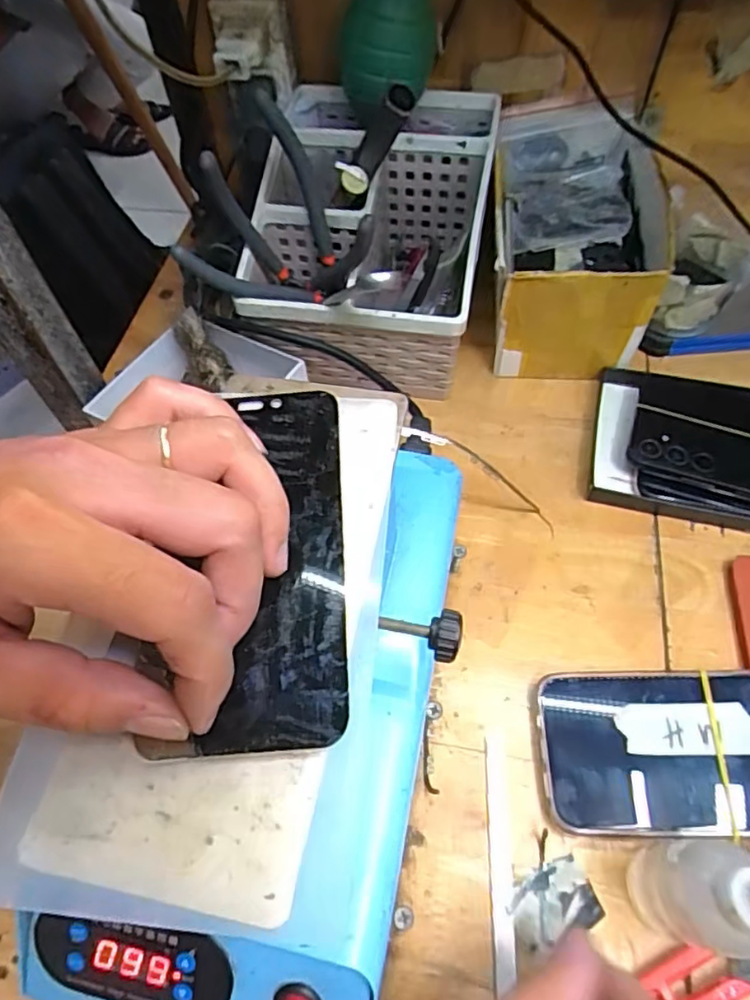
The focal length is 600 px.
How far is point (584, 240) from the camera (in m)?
0.369
